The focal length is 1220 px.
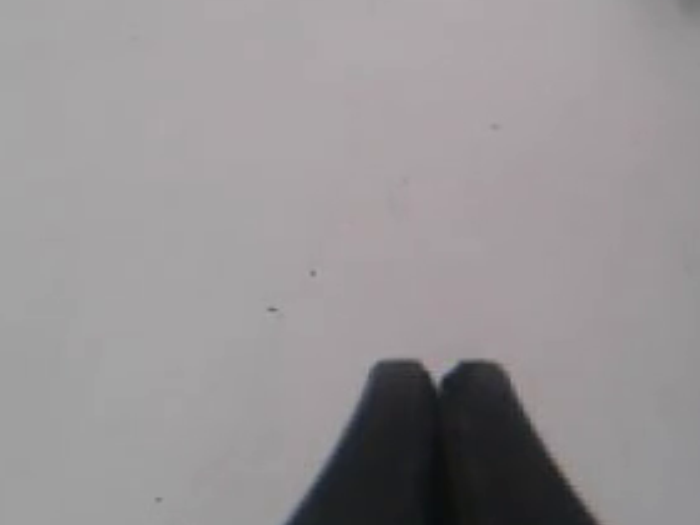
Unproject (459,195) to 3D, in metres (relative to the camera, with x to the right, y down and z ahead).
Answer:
(0.035, -0.021, 0.387)

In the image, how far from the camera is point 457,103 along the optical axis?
0.421 m

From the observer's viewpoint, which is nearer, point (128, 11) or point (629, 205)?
point (629, 205)

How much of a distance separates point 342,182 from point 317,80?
0.193ft

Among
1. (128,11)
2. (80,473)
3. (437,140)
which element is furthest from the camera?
(128,11)

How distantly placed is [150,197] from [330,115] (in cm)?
6.8

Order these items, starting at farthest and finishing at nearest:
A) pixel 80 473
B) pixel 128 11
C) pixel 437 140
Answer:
1. pixel 128 11
2. pixel 437 140
3. pixel 80 473

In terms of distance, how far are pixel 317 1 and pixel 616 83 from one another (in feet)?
0.430

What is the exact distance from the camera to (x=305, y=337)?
1.160ft

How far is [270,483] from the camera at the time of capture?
1.039ft

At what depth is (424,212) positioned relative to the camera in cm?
38.4

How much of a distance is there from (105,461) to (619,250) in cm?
15.4

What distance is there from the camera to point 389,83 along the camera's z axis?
17.13 inches

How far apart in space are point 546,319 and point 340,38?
0.167m

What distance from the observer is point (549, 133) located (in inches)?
15.79

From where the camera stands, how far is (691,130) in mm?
390

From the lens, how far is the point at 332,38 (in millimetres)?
461

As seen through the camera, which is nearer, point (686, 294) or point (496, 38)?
point (686, 294)

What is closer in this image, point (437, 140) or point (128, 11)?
point (437, 140)

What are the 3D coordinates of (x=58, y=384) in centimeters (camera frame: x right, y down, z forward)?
(-8.1, 3.3, 35.6)

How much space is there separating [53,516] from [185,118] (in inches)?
6.54

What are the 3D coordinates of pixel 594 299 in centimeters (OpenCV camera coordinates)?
(6.8, 1.0, 34.4)

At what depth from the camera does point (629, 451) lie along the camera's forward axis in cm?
30.5
